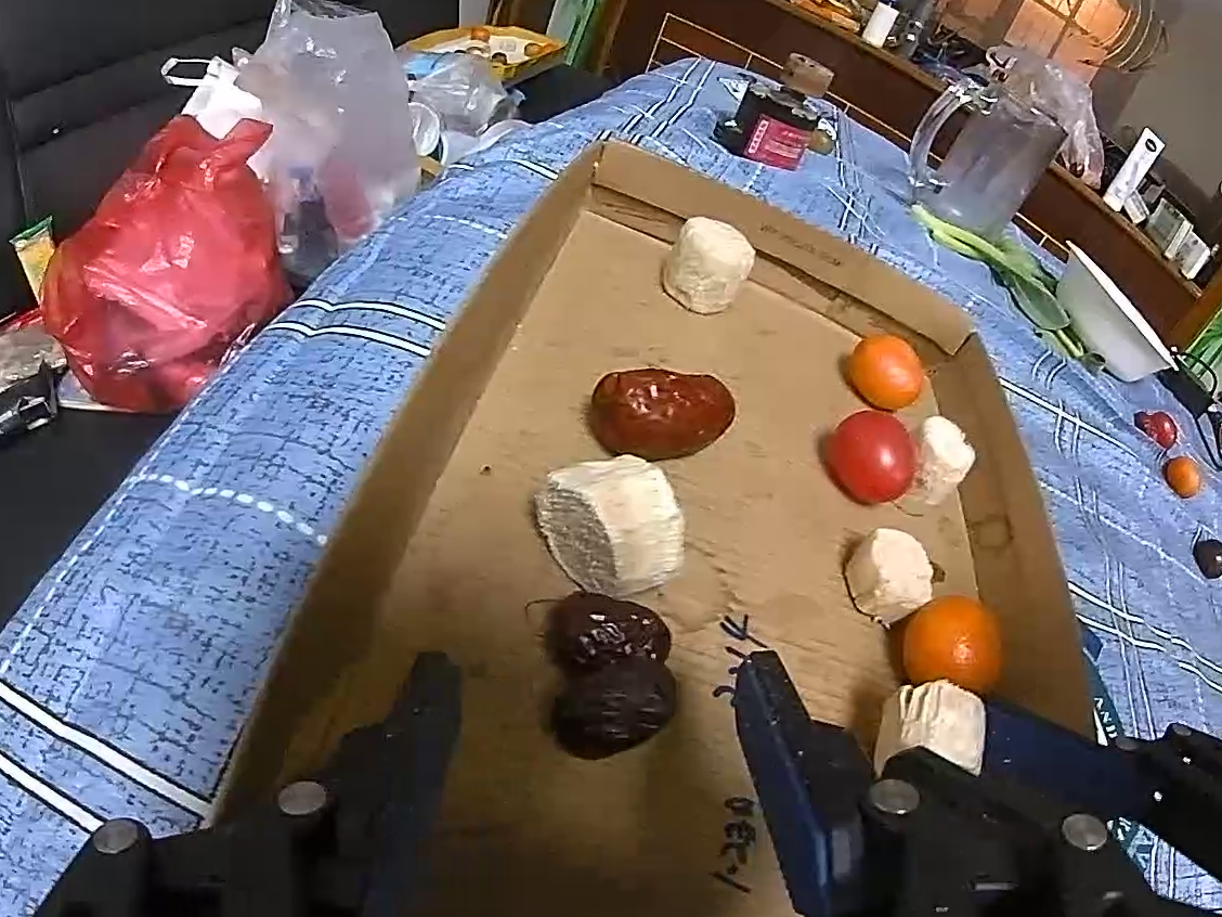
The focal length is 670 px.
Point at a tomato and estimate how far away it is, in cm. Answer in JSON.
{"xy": [873, 455], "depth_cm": 20.8}
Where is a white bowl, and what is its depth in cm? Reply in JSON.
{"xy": [1106, 312], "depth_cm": 40.4}
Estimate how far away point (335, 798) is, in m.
0.076
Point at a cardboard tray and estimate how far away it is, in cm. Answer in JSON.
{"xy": [485, 307], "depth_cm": 18.1}
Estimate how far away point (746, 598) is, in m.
0.181
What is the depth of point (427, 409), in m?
0.152
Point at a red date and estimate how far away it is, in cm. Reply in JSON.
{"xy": [662, 410], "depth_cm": 18.4}
